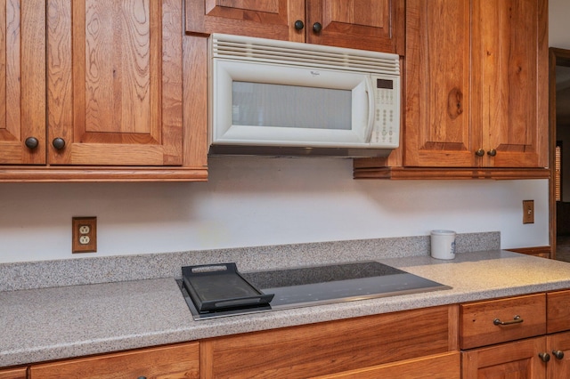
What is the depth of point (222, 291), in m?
1.345
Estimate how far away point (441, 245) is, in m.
1.898
